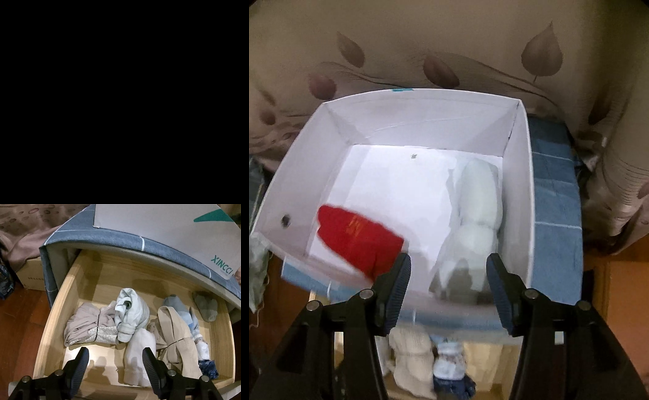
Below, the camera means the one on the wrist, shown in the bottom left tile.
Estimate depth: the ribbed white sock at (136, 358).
Around 161 mm.
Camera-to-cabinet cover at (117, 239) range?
Around 137 mm.
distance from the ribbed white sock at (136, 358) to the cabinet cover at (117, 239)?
Around 166 mm.
